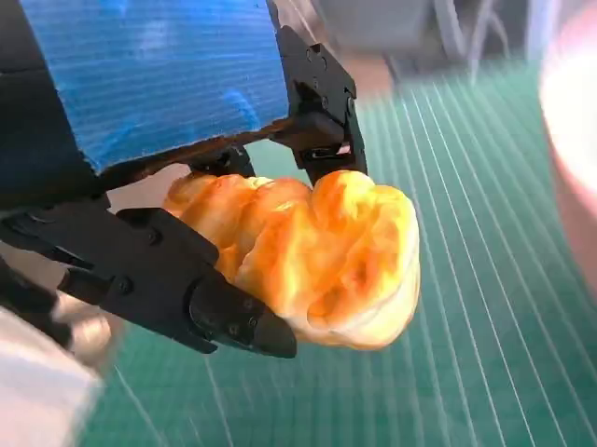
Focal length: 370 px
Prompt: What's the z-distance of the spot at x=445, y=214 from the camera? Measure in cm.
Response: 22 cm.

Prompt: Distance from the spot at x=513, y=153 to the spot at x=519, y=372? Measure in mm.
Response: 148 mm.

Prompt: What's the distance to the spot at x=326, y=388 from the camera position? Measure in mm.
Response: 166 mm.

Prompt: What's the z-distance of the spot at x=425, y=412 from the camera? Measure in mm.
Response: 146 mm.

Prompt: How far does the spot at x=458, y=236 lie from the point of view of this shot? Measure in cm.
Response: 20 cm.

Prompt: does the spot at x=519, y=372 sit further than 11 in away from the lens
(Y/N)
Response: N.

